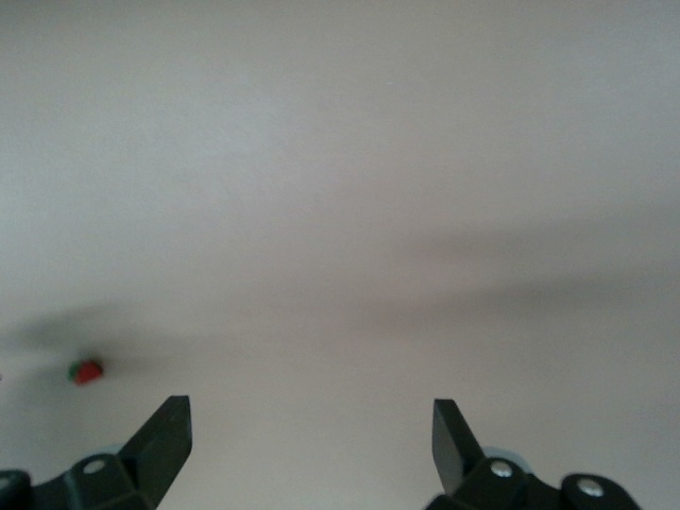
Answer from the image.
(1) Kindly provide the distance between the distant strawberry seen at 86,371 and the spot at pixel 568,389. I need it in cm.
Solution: 62.1
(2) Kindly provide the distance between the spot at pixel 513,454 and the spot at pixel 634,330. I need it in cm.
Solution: 21.1
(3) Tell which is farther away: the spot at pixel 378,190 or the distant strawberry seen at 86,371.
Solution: distant strawberry seen at 86,371
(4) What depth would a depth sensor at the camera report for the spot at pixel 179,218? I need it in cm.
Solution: 50.2
